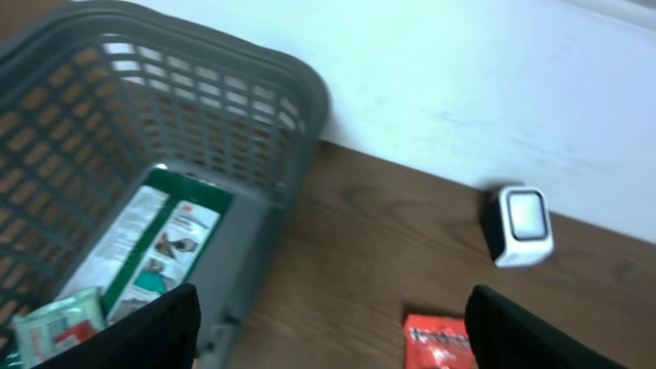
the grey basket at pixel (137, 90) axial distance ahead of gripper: 367 mm
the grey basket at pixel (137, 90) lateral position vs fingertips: 251 mm left
